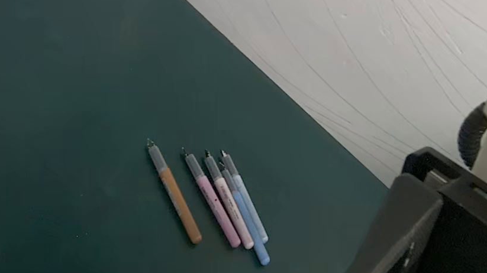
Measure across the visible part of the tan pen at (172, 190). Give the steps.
Physical size ≈ 12.4 cm
Endpoints: (149, 140), (198, 243)
Size in the image = √((198 - 149)² + (243 - 140)²) = 114 px
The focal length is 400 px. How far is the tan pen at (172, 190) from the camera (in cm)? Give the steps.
Distance = focal length × physical size / size in the image = 400 × 12.4 / 114 = 43.5 cm
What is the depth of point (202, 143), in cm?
49.3
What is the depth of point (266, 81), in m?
0.699
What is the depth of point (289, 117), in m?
0.652
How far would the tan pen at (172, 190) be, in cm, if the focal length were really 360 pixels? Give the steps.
Distance = focal length × physical size / size in the image = 360 × 12.4 / 114 = 39.2 cm
